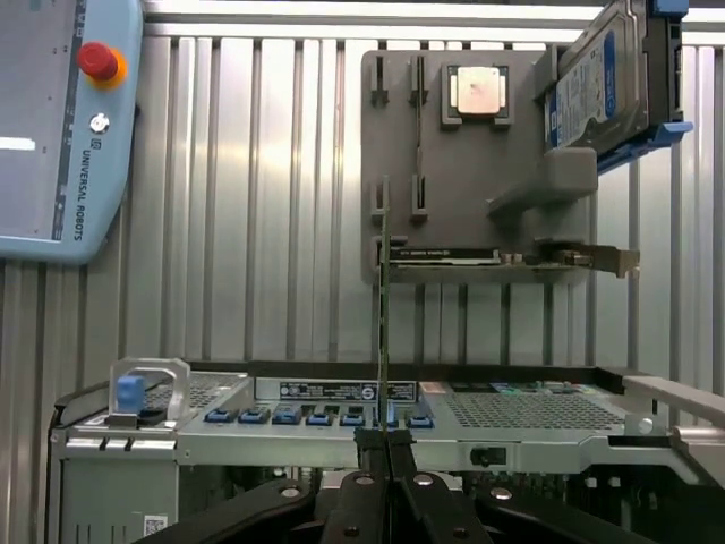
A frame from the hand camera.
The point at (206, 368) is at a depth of 16.1 in.
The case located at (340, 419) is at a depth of 11.1 in.
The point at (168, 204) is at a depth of 16.5 in.
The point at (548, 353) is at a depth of 16.3 in.
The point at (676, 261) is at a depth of 16.4 in.
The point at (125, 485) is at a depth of 9.8 in.
